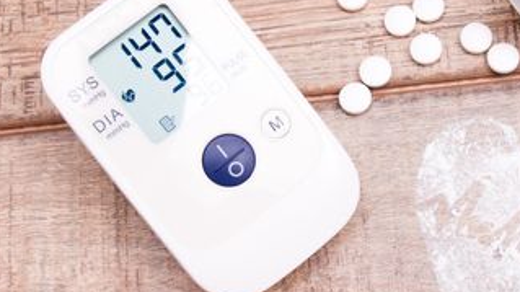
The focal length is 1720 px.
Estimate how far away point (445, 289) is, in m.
0.643
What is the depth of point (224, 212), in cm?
61.9
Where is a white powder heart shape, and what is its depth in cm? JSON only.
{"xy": [514, 225], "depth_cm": 64.7}
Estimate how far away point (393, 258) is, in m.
0.646
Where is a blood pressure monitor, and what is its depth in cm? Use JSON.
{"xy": [202, 131], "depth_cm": 62.3}
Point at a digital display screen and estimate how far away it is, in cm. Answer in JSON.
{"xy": [149, 72], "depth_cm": 62.3}
